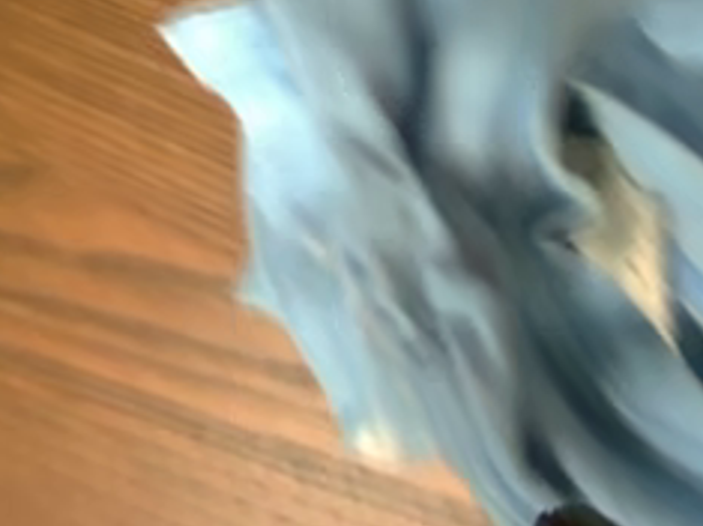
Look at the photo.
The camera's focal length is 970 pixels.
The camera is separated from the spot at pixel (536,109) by 156 mm.
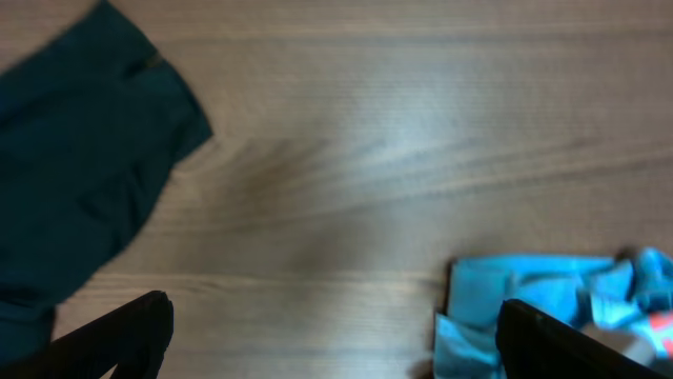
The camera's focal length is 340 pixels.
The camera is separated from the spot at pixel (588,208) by 307 mm.
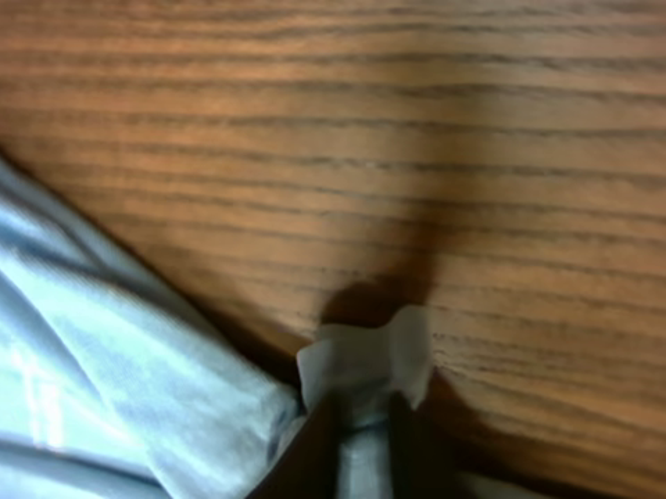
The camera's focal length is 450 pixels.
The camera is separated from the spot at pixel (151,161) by 133 mm.
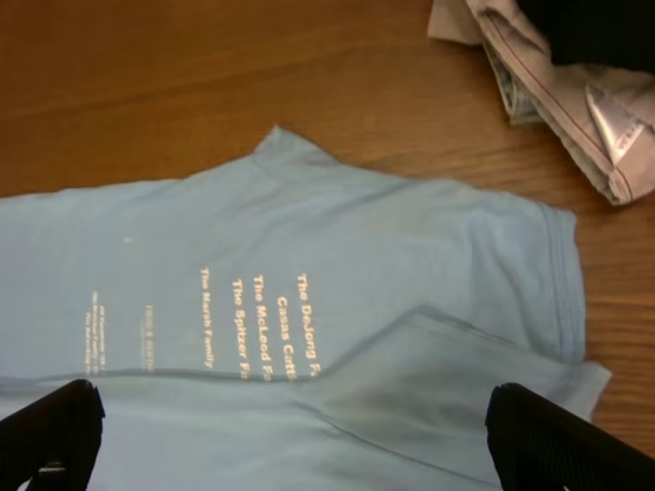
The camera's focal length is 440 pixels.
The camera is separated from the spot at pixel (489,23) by 300 mm.
